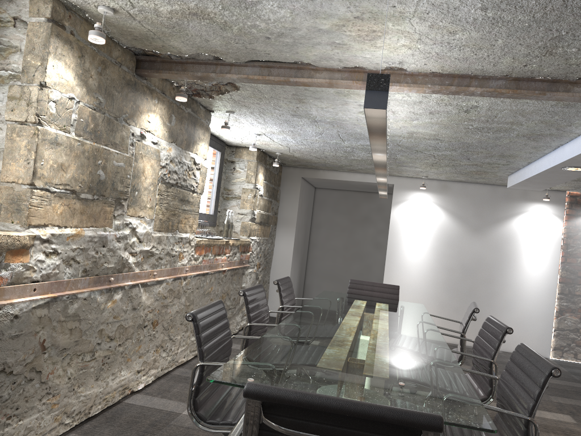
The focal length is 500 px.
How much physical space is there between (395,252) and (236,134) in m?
2.91

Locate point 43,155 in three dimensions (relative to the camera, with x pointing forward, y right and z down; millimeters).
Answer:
(2287, -1123, -282)

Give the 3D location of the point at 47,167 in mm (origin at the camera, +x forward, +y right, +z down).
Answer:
(2322, -1122, -234)

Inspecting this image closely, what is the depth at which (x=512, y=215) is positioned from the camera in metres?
6.59

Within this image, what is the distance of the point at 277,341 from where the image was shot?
7.58 feet

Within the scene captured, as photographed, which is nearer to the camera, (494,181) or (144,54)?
(144,54)

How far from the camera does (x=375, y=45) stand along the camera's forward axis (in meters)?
2.42

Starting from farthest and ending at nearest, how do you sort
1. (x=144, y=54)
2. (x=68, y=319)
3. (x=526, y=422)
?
(x=144, y=54) > (x=68, y=319) > (x=526, y=422)

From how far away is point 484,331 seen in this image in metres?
3.11

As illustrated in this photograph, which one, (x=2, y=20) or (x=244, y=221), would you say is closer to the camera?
(x=2, y=20)

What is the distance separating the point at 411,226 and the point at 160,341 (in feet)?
13.5

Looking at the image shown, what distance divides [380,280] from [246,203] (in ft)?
10.7

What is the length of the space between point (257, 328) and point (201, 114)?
1848 mm

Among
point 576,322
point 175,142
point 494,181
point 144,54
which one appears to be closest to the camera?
point 144,54

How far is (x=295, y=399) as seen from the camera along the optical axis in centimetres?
119

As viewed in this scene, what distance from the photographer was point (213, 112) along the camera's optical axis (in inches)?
169

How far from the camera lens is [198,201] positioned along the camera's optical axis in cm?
419

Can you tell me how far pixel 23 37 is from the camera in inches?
90.0

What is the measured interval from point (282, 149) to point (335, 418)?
15.6 feet

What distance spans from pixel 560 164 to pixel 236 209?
132 inches

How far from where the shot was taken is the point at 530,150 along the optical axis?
4.31 metres

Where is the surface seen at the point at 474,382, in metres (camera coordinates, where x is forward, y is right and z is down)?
(3.02, 1.10, 0.99)

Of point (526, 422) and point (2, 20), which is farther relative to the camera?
point (2, 20)
